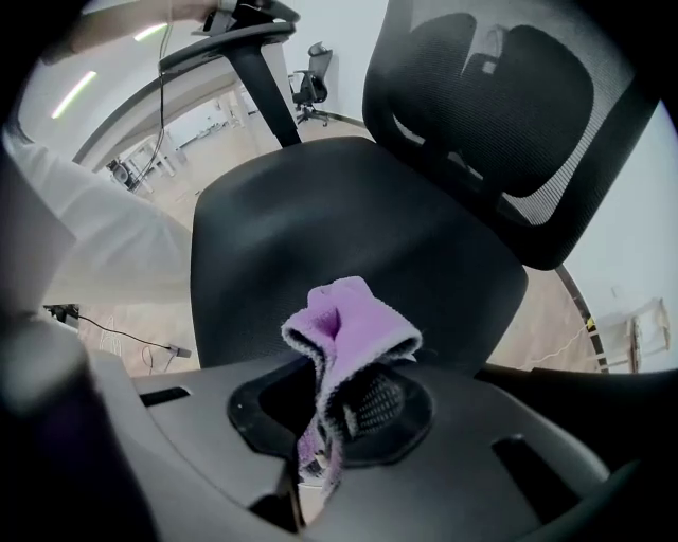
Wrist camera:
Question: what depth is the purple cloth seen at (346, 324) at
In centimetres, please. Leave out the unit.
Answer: 7.8

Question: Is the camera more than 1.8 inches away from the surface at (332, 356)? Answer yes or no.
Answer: Yes.

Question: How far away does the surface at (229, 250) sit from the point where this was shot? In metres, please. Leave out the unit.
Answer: 0.193

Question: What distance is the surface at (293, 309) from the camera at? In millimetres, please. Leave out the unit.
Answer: 156

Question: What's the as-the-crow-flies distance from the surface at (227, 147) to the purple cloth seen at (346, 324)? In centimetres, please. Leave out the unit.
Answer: 277.0

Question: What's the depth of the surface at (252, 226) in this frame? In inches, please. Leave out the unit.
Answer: 8.2

